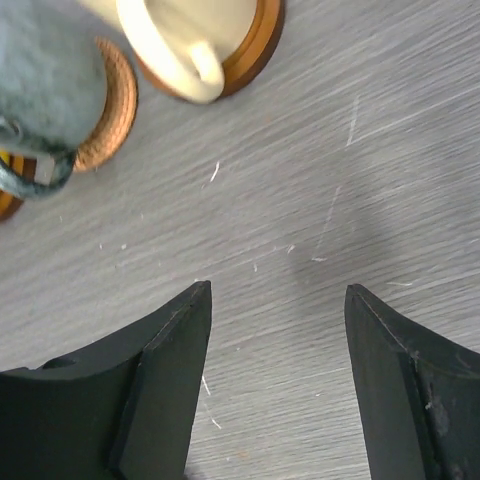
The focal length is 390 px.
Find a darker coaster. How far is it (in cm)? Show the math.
Pixel: (113, 127)
Opposite edges: (101, 164), (120, 50)
Apparent size = sqrt((120 - 101)^2 + (164 - 50)^2) = 116 px
Actual size ≈ 8.3 cm
Distance from the camera = focal length * actual size / apparent size = 390 * 8.3 / 116 = 27.9 cm
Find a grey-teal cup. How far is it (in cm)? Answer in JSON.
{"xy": [38, 85], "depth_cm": 21.7}
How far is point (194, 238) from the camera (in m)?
0.260
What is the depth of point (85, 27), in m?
0.301
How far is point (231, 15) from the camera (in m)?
0.222
